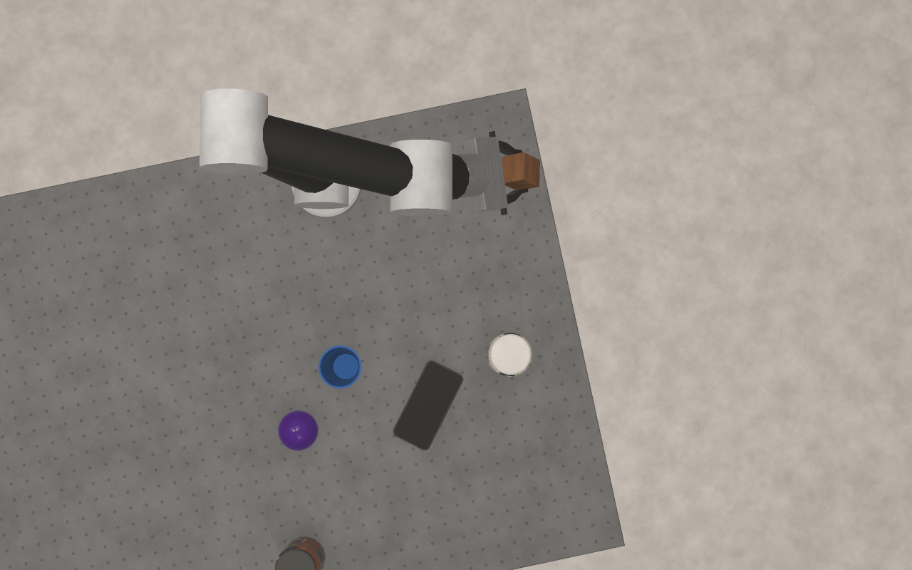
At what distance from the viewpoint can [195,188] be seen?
196.7 cm

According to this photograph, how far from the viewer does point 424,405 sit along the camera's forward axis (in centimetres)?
193.7

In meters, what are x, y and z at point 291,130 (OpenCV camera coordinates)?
(-0.217, -0.203, 1.513)

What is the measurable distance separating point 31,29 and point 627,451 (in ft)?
5.616

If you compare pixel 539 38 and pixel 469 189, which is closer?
pixel 469 189

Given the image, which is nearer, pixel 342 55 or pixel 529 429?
pixel 529 429

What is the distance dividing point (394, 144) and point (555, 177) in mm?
1133

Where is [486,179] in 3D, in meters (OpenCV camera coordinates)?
(0.045, -0.157, 1.705)

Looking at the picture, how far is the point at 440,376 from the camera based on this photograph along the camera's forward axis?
1940 mm

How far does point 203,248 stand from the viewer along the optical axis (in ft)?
6.432

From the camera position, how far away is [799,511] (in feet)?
8.698

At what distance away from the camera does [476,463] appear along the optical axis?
1939mm

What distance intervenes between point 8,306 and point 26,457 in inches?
10.11

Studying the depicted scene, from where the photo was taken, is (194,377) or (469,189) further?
(194,377)

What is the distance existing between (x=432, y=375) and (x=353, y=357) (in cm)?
13.7

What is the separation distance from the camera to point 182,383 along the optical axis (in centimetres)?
194.6

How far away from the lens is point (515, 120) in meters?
1.977
